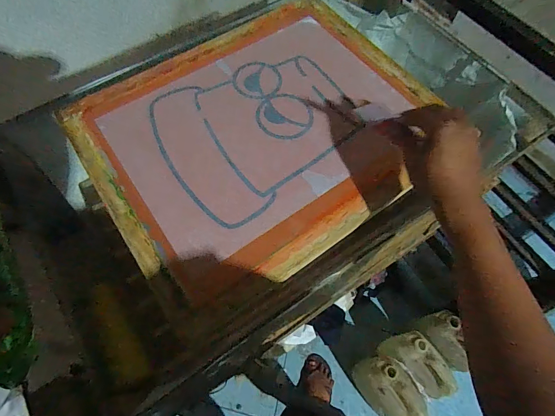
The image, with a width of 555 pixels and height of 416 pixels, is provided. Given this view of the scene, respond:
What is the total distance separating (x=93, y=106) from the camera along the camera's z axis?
52.0cm

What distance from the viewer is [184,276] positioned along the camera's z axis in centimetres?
40.6

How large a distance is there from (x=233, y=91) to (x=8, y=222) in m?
0.458

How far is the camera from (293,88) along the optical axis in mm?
537

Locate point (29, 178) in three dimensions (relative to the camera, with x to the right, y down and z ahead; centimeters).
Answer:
(-45.1, -5.5, 59.5)

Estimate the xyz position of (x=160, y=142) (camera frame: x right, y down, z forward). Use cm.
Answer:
(-17.4, -9.7, 49.1)

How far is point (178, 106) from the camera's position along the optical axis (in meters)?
0.517

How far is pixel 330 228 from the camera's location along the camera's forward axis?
17.56 inches

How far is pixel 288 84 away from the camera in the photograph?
1.775 feet

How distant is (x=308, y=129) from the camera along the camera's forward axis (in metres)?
0.509

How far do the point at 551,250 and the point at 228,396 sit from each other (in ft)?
3.641

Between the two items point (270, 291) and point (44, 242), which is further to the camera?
point (44, 242)

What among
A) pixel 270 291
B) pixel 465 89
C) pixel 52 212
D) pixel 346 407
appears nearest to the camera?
pixel 270 291

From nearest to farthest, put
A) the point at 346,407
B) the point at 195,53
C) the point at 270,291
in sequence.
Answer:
1. the point at 270,291
2. the point at 195,53
3. the point at 346,407

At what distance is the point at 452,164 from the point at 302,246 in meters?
0.193

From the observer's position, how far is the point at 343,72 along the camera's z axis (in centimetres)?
56.0

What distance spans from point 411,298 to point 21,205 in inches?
52.79

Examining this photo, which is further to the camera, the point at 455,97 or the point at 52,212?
the point at 455,97

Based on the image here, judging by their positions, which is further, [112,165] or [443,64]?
[443,64]

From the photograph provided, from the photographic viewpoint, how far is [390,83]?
55.4 cm

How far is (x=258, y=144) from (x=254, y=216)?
4.68 inches

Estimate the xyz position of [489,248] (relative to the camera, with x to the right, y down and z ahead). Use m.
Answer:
(0.212, 0.040, 0.354)

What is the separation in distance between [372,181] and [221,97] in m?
0.265
